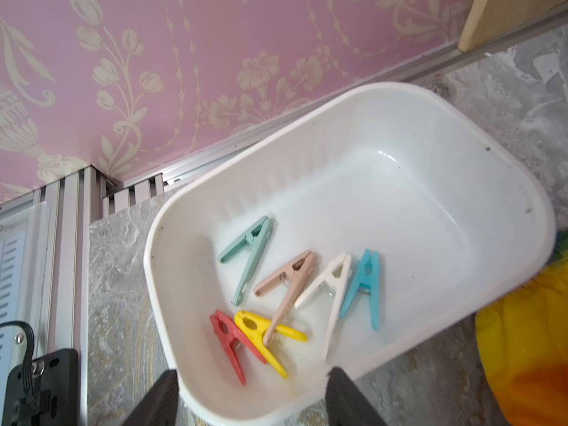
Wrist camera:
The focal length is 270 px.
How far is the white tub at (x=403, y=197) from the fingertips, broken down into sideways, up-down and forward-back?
right: 133 mm; up: 10 mm; forward: 161 mm
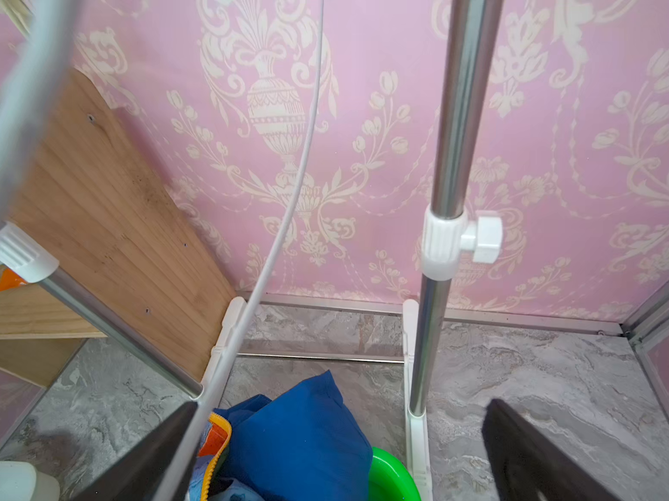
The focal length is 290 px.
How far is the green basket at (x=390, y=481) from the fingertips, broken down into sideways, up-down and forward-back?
right: 63 mm; down: 312 mm; forward: 141 mm
